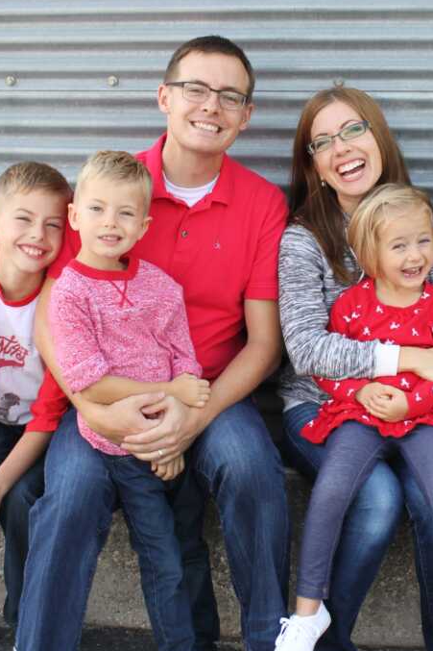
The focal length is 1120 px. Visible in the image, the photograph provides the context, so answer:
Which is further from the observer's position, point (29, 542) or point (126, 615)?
point (126, 615)

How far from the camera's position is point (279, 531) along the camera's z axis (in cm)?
306

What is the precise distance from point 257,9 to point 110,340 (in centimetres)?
143

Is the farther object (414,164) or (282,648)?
(414,164)

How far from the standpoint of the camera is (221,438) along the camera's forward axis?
3124mm

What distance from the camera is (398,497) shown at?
10.2 ft

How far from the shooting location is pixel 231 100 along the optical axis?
11.1 ft

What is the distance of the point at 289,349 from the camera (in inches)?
130

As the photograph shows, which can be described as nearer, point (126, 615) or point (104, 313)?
point (104, 313)

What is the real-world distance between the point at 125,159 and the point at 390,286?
2.82 feet

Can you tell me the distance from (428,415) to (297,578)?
2.18ft

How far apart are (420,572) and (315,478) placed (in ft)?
1.41

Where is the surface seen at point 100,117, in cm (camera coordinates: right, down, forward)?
(-42, -75, 407)

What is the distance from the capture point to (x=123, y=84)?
402cm

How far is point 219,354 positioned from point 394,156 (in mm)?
836

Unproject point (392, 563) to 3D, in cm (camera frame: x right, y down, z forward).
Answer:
(55, 74, 347)

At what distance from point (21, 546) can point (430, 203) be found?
1605 millimetres

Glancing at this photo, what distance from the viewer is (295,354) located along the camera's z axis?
327cm

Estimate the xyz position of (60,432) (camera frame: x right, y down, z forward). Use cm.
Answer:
(-44, 30, 320)

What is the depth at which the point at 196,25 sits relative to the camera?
12.9 ft

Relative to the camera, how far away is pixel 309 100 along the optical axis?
3736 millimetres
